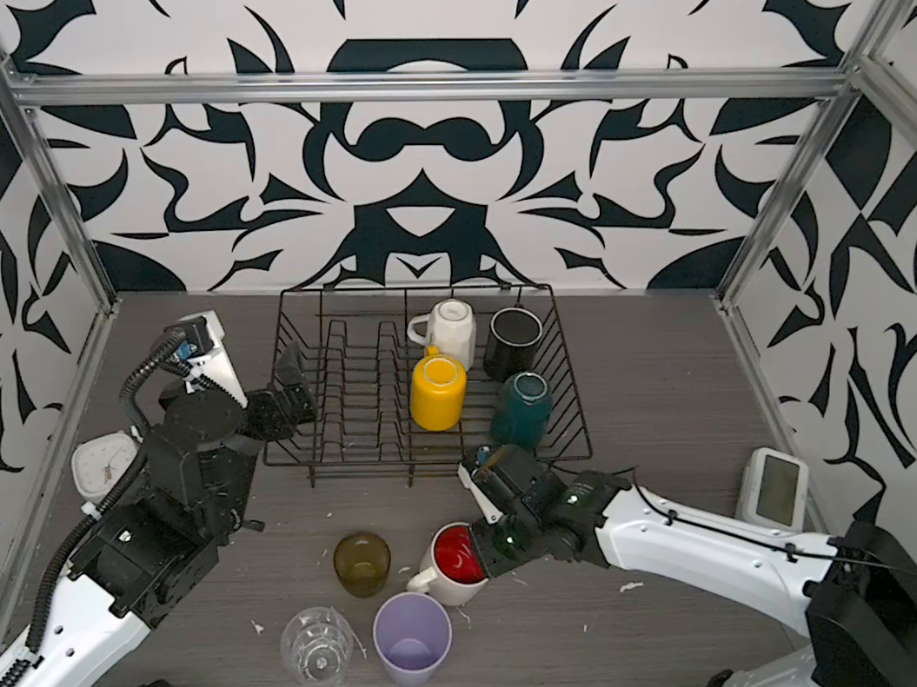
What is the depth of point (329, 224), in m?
1.17
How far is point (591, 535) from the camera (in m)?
0.59
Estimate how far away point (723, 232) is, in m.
1.18
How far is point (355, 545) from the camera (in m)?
0.84
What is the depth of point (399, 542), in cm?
84.7
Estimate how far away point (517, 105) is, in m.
1.00
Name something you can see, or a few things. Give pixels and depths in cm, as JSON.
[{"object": "cream mug dark green outside", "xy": [525, 397], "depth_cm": 92.1}, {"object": "yellow mug", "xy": [439, 379], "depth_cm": 95.8}, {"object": "white faceted mug", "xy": [451, 323], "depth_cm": 101.2}, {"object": "black mug", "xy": [515, 333], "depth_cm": 101.8}, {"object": "olive green glass cup", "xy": [362, 562], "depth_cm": 89.5}, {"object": "white digital thermometer display", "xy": [767, 483], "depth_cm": 93.3}]
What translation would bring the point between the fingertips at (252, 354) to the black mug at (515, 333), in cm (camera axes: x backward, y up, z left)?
-32.5, 3.6, -33.9
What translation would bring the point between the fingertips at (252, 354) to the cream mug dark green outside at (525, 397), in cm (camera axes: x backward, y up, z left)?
-22.7, -5.7, -33.4
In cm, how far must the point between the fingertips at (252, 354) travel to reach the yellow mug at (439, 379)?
34.3
